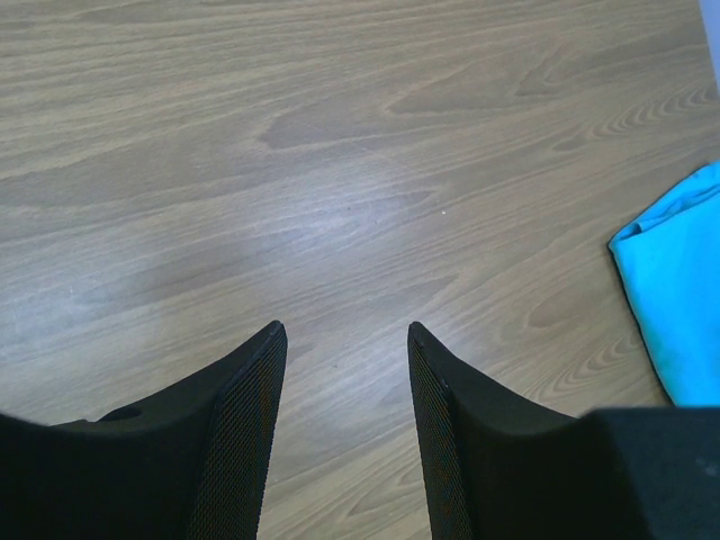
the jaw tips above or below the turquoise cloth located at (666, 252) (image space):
Below
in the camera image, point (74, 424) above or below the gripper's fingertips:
Below
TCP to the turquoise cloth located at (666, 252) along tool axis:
21.8 centimeters
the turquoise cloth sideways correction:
Right: 31.3 centimeters
